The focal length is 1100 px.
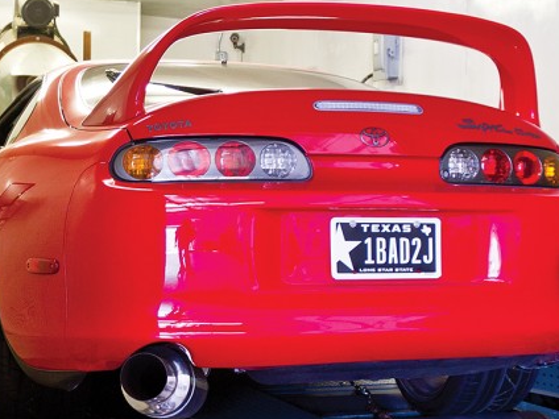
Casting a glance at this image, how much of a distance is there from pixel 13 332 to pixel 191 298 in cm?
69

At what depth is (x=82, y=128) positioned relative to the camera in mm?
3005

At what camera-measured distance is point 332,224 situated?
280 centimetres

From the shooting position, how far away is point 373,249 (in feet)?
9.32

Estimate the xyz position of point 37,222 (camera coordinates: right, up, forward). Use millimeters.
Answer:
(-661, -36, 3048)

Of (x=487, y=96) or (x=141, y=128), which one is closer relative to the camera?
(x=141, y=128)

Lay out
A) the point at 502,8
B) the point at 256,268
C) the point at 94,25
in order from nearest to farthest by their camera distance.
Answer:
1. the point at 256,268
2. the point at 502,8
3. the point at 94,25

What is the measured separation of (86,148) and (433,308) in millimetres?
993

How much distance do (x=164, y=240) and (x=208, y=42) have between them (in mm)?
13160

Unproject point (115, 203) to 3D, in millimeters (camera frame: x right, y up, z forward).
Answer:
(-401, 13, 2727)

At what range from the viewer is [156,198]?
2.70 metres

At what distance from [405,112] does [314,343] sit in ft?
2.24

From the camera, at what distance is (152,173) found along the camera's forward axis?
8.98 ft

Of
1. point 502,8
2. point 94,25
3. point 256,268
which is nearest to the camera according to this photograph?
point 256,268

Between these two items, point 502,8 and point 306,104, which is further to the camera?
point 502,8

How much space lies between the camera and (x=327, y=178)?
281cm

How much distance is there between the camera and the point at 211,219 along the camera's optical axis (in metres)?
2.72

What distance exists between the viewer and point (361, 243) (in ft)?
9.28

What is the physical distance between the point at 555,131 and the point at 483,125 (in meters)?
5.75

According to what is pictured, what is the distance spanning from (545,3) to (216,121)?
20.9 feet

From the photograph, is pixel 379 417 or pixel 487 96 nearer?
pixel 379 417

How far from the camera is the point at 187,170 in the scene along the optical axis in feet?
9.02

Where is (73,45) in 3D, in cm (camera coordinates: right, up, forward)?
(-252, 200, 1378)
